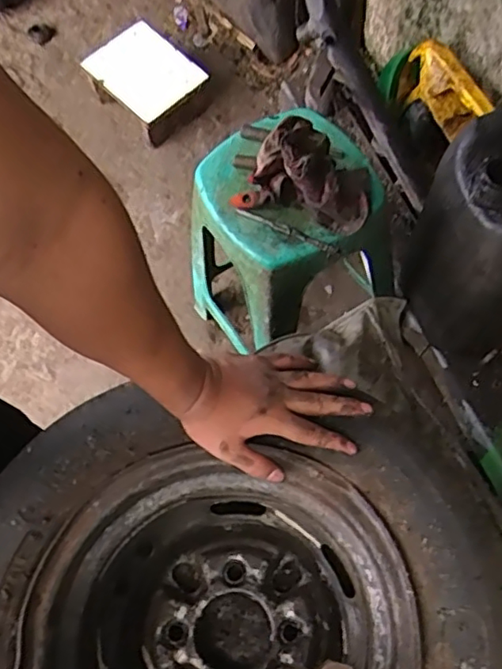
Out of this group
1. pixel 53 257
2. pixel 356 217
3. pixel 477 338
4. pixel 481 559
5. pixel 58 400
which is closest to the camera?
pixel 53 257

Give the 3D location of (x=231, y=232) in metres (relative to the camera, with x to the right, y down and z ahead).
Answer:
(-0.026, -0.144, 0.873)

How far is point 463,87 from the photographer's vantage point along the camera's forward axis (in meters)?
1.033

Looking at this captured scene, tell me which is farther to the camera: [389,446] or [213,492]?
[213,492]

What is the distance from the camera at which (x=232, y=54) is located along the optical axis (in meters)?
1.613

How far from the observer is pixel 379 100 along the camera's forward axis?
3.873ft

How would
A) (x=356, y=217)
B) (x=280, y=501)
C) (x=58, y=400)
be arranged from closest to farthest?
(x=280, y=501) → (x=356, y=217) → (x=58, y=400)

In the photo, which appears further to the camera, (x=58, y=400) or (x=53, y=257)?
(x=58, y=400)

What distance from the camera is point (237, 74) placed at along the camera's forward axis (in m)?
1.592

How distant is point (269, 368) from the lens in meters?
0.529

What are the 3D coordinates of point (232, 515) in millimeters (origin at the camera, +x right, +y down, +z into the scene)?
(-19, 192, 604)

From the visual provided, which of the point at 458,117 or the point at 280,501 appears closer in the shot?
the point at 280,501

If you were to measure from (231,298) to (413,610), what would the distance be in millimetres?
972

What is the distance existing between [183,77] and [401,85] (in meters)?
0.541

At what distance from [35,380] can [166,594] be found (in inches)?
31.99

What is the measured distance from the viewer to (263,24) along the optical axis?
1770 mm

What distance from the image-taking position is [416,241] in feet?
3.234

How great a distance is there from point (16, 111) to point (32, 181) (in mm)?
29

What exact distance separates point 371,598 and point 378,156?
95.1cm

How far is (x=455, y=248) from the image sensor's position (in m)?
0.863

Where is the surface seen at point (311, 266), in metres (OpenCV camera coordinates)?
(0.087, -0.094, 0.839)

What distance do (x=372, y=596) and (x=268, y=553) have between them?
0.411ft

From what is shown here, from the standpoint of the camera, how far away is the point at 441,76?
1.060m
